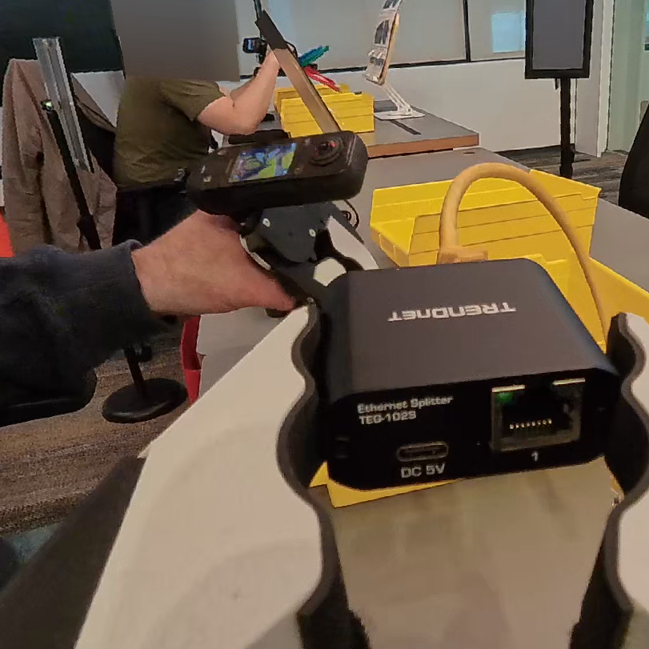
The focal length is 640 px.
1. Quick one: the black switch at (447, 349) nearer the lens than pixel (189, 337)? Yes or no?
Yes.
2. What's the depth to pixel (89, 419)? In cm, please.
219.3cm.
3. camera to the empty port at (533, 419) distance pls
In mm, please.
108mm.
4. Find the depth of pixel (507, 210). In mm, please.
853mm.
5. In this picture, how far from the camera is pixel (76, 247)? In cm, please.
242.8cm.
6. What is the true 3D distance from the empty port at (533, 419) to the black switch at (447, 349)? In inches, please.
0.8in.
